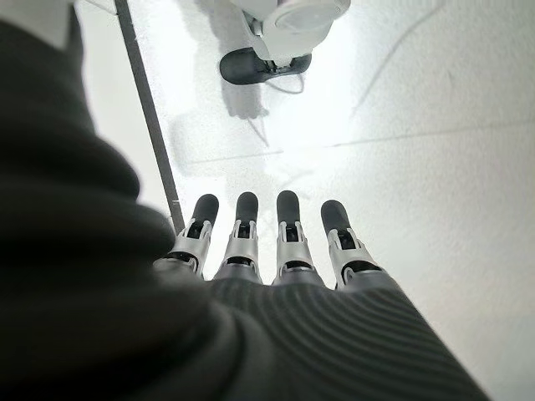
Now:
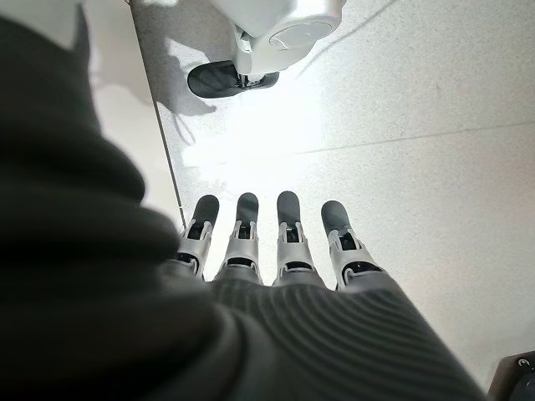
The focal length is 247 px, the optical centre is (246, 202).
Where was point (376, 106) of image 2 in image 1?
[375, 99]
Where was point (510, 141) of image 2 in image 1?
out of view
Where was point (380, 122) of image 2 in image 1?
[381, 117]
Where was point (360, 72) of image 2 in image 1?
[355, 63]
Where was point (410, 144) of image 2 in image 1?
[419, 141]
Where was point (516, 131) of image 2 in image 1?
out of view
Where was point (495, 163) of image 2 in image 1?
[531, 165]
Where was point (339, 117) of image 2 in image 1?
[333, 112]
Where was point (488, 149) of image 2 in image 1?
[521, 149]
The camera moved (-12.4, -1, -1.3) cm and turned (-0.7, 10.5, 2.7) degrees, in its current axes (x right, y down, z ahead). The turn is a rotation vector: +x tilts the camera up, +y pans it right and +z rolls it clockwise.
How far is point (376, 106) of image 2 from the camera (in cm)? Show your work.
Same point in image 1: (375, 99)
Lens distortion: small
With the camera's turn undone = (375, 99) rotated by (0.7, -10.5, -2.7) degrees = (318, 98)
Disparity in x = 318 - 376 = -58 px
Pixels from centre = 318 - 246 = 72 px
Depth = (focal length * move right - pixels from centre * move ahead) / disparity = (247 * (-12.4) - 72 * (-1.3)) / (-58) = (-3062.8 - (-93.6)) / (-58) = -2969.2 / (-58) = 51.2 cm
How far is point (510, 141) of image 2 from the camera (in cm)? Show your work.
Same point in image 1: out of view, so can't triangulate
Depth by eye ~ 54.7 cm
